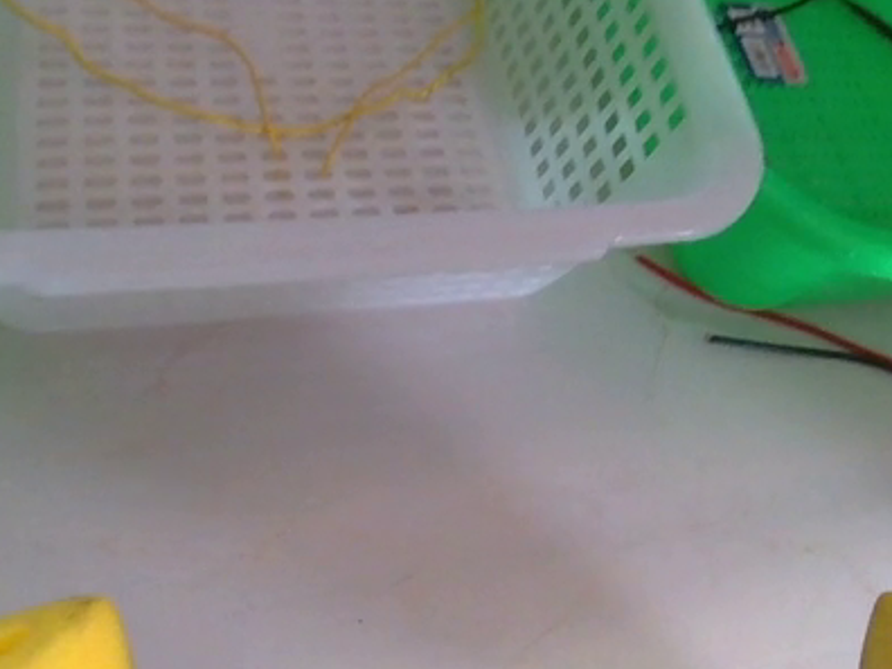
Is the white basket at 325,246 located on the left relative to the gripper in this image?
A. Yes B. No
A

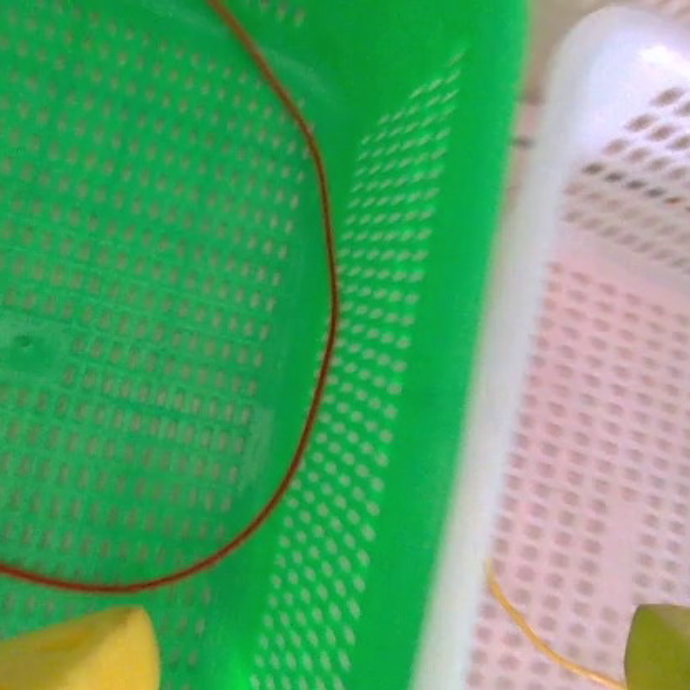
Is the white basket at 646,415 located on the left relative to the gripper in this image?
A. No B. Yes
A

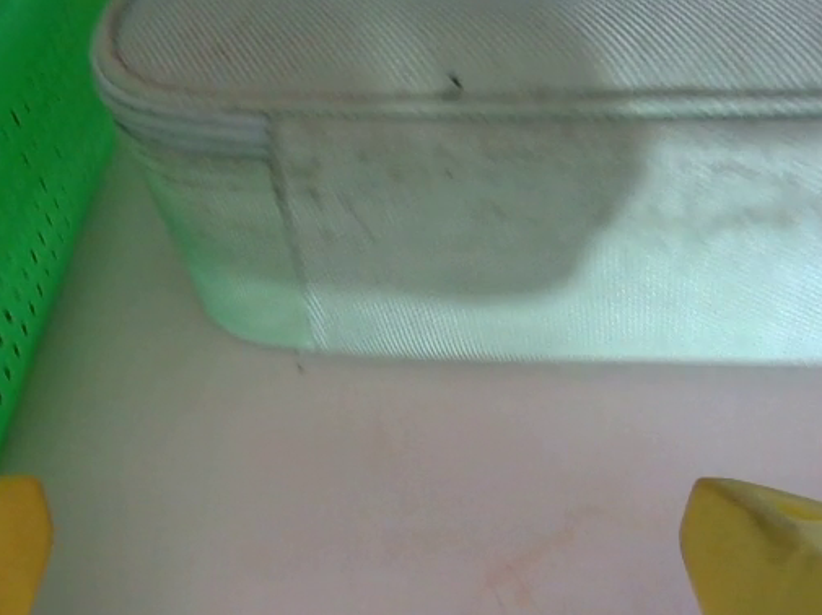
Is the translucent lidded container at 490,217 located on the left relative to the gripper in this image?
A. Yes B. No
B

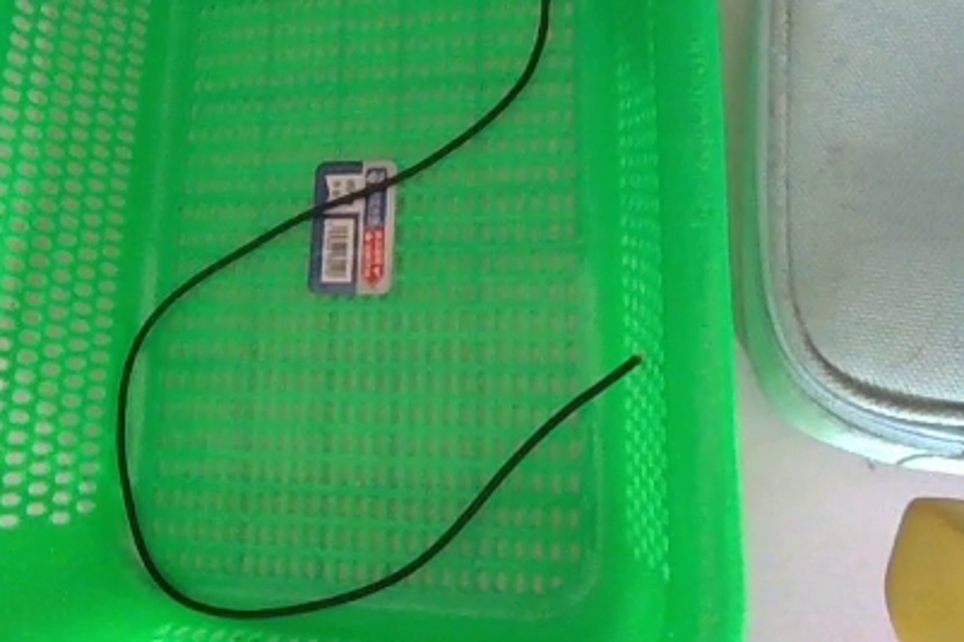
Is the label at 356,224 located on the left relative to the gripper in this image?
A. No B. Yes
B

